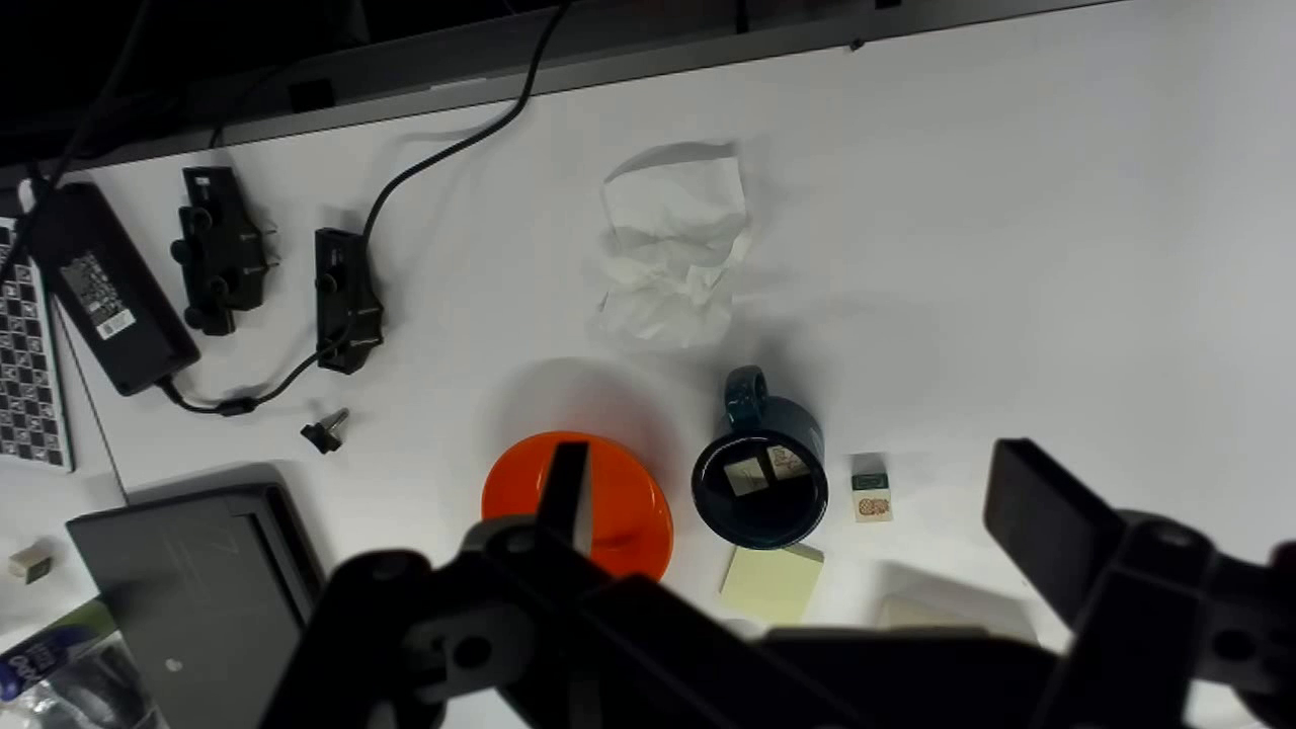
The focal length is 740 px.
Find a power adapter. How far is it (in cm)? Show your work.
Location: (107, 291)
Edge pixels: (65, 312), (145, 263)
Size in pixels = √((145 − 65)² + (312 − 263)²) = 94 px
True size ≈ 9.1 cm
Depth = focal length × true size / size in pixels = 740 × 9.1 / 94 = 71.6 cm
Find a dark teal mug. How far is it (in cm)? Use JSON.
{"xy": [800, 425], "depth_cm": 57.2}
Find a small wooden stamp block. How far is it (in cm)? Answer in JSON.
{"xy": [871, 505], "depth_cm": 60.8}
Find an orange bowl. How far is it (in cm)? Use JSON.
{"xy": [640, 486], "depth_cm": 65.1}
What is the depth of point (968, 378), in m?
0.580
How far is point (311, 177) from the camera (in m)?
0.630
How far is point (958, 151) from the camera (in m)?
0.529
